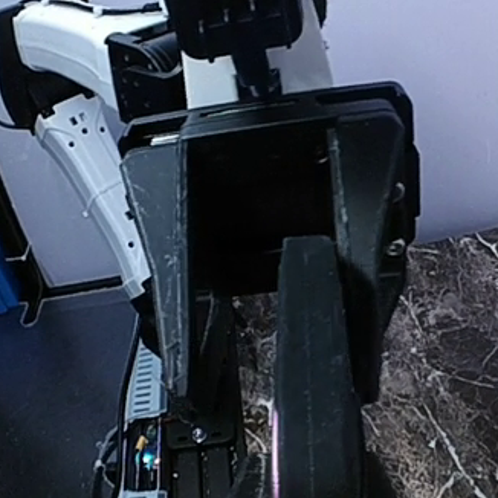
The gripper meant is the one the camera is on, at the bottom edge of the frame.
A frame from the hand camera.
1. To aim the TCP right at the thick black slab at column 320, row 422, is that up or down in the image?
Up.
